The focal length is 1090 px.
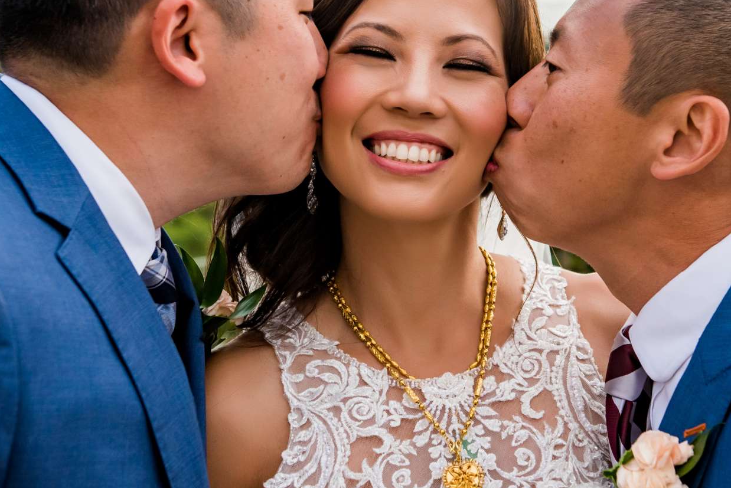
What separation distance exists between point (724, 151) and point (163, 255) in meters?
1.32

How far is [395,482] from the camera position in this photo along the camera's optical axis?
110 inches

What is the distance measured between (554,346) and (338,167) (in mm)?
820

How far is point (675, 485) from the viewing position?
7.09 ft

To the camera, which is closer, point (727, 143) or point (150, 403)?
point (150, 403)

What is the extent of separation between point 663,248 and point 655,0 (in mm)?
608

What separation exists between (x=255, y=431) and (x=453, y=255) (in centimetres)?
76

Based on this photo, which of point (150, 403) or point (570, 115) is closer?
point (150, 403)

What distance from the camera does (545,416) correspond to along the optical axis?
2935 mm

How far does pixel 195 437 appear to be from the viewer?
2.18 m

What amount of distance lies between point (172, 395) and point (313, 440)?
2.48ft

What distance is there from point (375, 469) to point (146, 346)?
90cm

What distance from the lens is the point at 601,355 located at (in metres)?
3.15

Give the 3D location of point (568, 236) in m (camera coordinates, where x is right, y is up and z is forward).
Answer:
(0.52, 0.02, 2.76)

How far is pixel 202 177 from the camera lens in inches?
97.0

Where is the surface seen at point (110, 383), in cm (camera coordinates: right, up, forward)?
(-45, -25, 200)

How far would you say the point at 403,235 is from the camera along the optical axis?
3056 millimetres

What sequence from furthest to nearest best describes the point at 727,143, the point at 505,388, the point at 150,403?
the point at 505,388 > the point at 727,143 > the point at 150,403

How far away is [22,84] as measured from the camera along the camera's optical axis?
7.45ft

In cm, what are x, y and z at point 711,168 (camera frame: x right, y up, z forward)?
(81, 18, 250)

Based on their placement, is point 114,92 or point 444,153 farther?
point 444,153

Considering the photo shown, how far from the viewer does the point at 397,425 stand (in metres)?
2.90

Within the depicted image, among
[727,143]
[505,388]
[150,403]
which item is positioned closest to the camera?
[150,403]
